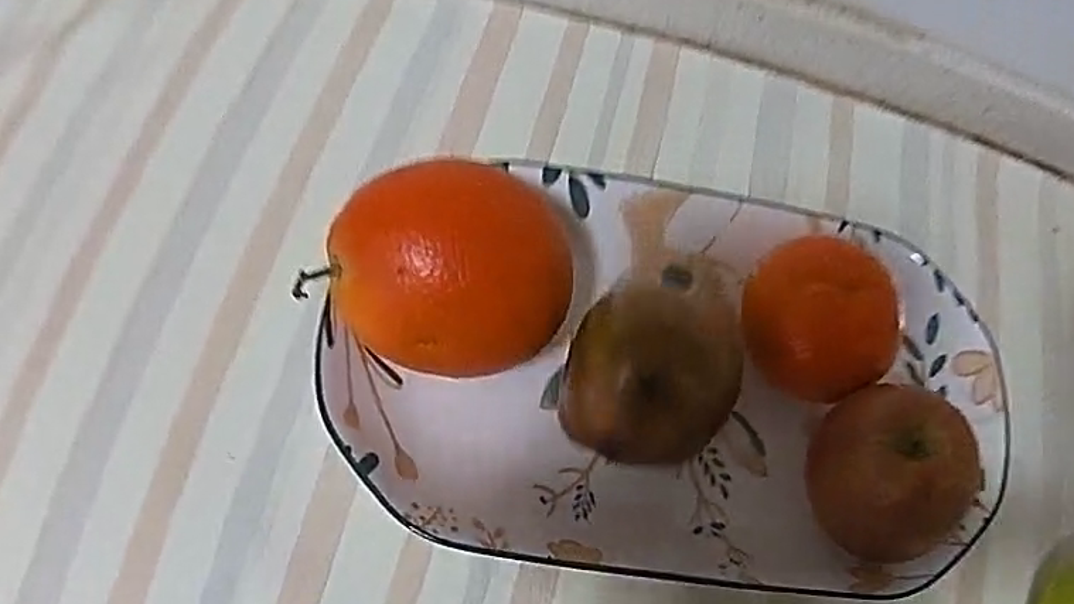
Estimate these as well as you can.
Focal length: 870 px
<question>To be placed on the patterned oval plate @ <477, 463>, does the large orange @ <453, 265> have to go down or up in the frame?
Options: up | down</question>
<answer>down</answer>
<question>Is the large orange @ <453, 265> wider than a width of 6 inches?
Options: No | Yes</question>
<answer>No</answer>
